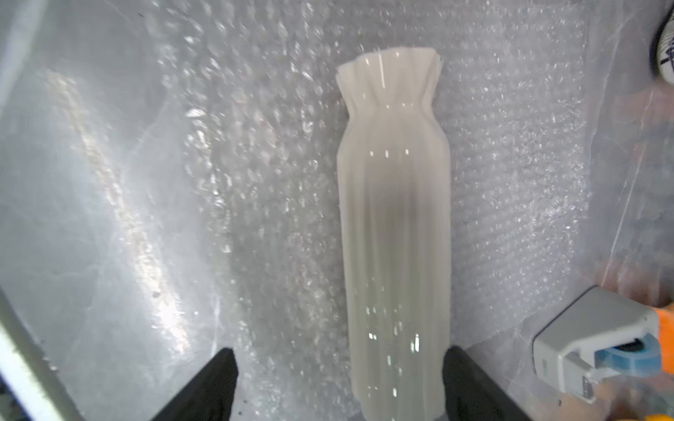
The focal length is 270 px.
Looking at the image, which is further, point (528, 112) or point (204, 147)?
point (528, 112)

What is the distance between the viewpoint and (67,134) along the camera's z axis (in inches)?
4.58

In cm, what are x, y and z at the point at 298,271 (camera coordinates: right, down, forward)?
(-2.5, 3.6, 16.8)

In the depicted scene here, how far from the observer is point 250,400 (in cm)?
16.8

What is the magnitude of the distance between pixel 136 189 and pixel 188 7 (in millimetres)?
86

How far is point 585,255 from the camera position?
0.952 feet

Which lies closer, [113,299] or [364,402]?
[113,299]

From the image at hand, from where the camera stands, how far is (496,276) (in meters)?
0.24

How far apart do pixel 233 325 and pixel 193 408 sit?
3.24 inches

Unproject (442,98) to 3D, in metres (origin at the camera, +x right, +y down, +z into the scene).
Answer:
(0.073, -0.073, 0.187)

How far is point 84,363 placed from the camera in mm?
131

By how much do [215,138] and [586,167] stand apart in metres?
0.34

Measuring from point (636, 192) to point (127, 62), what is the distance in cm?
48.1

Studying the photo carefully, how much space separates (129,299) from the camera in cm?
13.5

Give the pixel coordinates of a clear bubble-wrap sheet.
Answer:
(249, 144)

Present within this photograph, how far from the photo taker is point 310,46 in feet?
0.49

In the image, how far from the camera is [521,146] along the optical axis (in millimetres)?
225

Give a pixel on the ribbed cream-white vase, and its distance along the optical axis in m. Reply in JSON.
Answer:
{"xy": [393, 225], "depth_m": 0.135}

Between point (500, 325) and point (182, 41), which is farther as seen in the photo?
point (500, 325)
